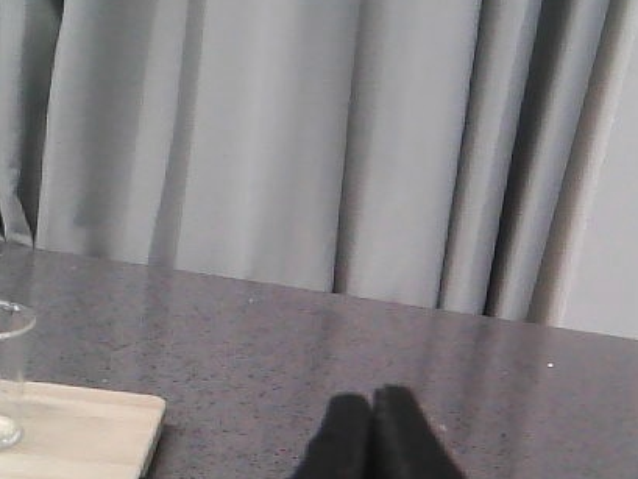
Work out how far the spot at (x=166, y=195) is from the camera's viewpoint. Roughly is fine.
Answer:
0.79 m
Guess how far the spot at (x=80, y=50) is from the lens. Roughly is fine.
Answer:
0.73 m
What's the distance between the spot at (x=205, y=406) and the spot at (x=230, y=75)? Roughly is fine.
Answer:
0.38 m
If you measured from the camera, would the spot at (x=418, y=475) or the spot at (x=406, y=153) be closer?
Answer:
The spot at (x=418, y=475)
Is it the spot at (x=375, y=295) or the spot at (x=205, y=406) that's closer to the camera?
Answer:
The spot at (x=205, y=406)
